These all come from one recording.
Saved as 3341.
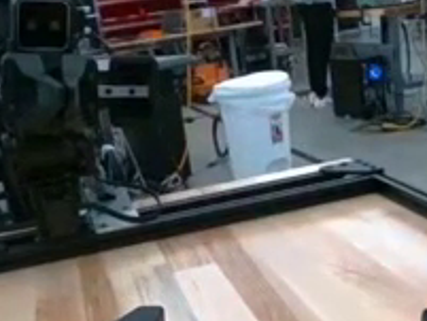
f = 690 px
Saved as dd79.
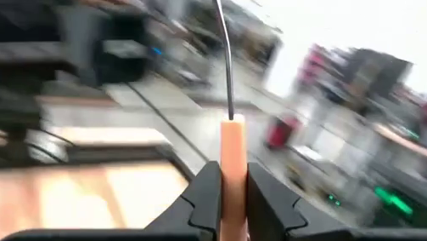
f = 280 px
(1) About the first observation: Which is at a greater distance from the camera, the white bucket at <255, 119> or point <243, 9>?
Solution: Point <243, 9>
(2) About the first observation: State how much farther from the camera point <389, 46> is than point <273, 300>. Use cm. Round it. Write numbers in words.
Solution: Four hundred twenty-two centimetres
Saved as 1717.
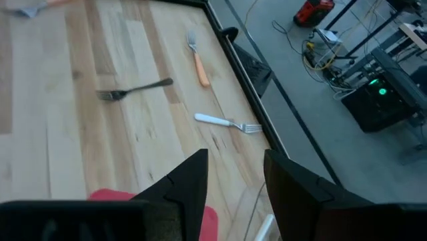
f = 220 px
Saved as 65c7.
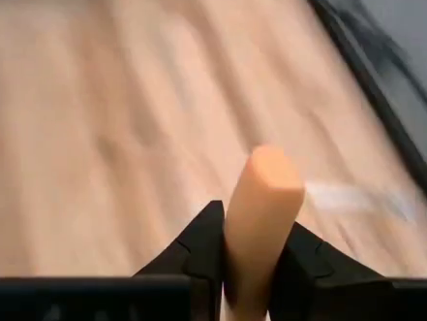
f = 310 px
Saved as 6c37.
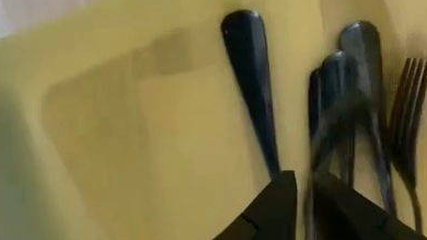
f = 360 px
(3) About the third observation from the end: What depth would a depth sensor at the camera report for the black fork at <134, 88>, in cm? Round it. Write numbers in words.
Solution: Forty-six centimetres
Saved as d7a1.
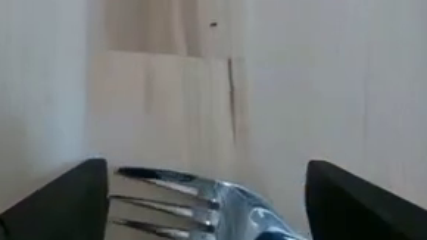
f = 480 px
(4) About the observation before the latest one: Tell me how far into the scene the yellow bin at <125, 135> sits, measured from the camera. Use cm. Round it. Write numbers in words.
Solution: Seventeen centimetres
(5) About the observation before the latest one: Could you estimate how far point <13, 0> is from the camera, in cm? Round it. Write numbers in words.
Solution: Sixteen centimetres
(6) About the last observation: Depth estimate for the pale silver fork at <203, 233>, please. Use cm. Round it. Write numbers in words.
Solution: Eleven centimetres
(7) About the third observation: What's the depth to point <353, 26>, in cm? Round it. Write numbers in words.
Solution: Three hundred thirty centimetres
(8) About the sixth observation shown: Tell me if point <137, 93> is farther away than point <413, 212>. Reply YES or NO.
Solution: YES
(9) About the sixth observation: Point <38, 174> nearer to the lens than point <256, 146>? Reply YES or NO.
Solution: YES
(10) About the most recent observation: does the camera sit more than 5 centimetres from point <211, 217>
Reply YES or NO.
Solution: YES
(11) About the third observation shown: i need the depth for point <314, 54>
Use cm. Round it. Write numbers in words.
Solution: Two hundred eighty-five centimetres
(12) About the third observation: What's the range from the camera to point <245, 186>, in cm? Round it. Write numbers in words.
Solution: Forty-six centimetres
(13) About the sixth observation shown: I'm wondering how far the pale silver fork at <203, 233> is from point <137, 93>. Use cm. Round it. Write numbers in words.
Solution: Four centimetres
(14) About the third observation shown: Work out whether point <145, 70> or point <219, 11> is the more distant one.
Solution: Point <219, 11>
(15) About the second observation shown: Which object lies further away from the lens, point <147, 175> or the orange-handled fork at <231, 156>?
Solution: Point <147, 175>
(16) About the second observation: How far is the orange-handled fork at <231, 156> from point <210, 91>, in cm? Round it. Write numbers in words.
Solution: Four hundred ninety-eight centimetres
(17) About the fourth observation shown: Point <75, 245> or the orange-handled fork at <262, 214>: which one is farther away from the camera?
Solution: Point <75, 245>
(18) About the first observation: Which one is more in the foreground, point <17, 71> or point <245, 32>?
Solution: Point <17, 71>
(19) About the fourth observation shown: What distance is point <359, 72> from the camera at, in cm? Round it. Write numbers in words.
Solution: Fifty centimetres
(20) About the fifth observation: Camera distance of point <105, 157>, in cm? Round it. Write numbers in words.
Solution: Seventeen centimetres
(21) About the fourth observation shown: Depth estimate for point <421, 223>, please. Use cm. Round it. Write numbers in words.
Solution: Forty-one centimetres
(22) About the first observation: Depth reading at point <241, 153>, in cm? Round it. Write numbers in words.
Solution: Three hundred sixty-nine centimetres
